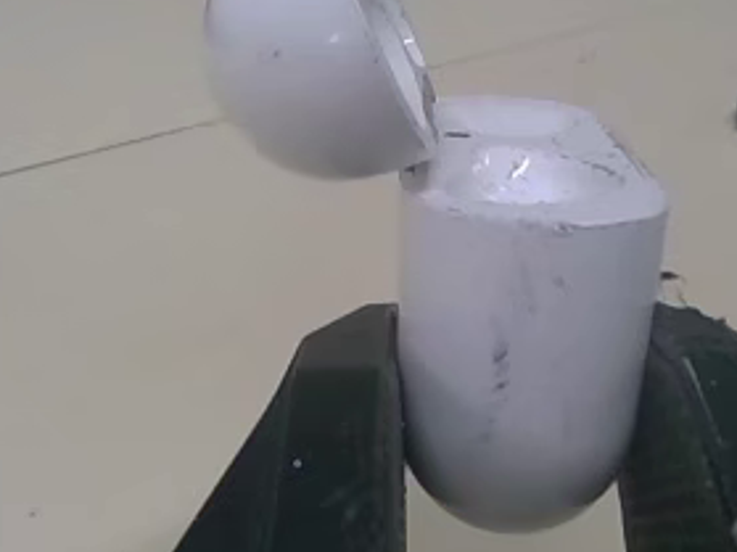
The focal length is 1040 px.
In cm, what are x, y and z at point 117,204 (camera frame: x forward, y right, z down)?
(26.6, -6.2, -1.8)

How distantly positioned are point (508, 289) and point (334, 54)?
2.1 cm

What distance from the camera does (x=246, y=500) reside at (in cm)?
6.9

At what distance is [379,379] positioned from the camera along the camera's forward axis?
7.7cm

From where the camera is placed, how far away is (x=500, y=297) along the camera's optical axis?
75mm

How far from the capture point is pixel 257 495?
69 mm

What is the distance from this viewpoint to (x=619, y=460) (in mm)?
83

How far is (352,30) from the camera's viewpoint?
0.074 m

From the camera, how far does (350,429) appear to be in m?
0.072

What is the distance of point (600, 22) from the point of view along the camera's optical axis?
0.404 m

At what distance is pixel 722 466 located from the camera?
0.067 meters

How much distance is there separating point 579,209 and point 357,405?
2.1 cm

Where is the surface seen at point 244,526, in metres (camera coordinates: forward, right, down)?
(0.068, -0.008, 0.016)

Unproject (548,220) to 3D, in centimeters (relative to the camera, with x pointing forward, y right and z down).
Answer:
(7.3, 1.3, -0.4)
